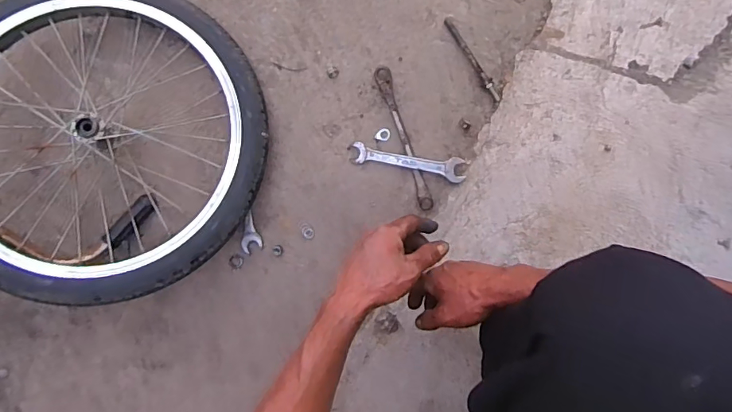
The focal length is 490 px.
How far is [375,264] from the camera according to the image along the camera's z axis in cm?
51.7

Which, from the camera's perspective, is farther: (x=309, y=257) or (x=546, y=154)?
(x=309, y=257)

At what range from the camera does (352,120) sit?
76.8 centimetres

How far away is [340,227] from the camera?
2.547ft

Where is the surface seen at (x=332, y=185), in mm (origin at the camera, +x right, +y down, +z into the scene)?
(-54, -32, 773)

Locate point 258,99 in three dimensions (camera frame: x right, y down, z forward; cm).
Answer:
(-16.4, -16.4, 74.8)

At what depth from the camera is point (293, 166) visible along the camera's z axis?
77.4cm

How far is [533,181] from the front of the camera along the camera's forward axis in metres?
0.69

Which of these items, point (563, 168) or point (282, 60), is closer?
point (563, 168)

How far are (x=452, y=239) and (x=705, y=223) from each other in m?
0.33

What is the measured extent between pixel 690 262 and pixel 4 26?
3.287 feet

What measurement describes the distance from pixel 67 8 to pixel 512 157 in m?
0.70

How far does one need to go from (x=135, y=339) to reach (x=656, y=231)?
804 millimetres

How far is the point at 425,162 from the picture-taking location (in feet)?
2.43

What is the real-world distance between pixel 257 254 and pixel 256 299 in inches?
2.80

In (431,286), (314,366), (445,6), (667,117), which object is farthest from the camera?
(445,6)

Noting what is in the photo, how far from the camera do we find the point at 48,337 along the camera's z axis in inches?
32.14

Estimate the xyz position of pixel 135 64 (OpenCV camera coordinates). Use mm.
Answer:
(-360, -222, 763)

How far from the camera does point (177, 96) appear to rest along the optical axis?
2.571 feet

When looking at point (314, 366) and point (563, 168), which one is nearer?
point (314, 366)

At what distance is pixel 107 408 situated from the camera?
812 millimetres

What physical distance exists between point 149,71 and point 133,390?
523mm

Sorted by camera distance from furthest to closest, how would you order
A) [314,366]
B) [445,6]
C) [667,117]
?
[445,6] → [667,117] → [314,366]
